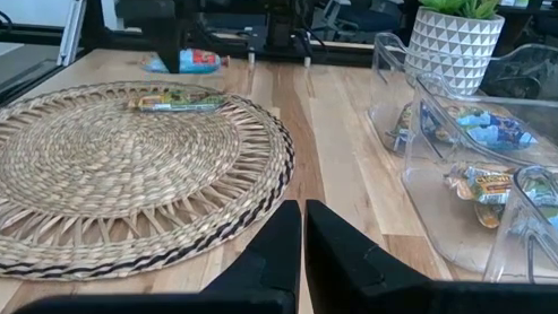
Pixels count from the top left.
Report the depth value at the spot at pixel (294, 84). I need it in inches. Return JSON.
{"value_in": 25}
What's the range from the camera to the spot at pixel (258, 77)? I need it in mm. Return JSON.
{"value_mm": 637}
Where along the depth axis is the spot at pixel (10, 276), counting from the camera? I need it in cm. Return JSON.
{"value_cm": 24}
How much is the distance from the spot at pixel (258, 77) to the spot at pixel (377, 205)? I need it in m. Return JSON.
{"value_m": 0.36}
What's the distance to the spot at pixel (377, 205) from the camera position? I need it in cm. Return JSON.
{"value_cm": 36}
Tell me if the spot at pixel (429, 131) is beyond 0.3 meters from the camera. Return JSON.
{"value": true}
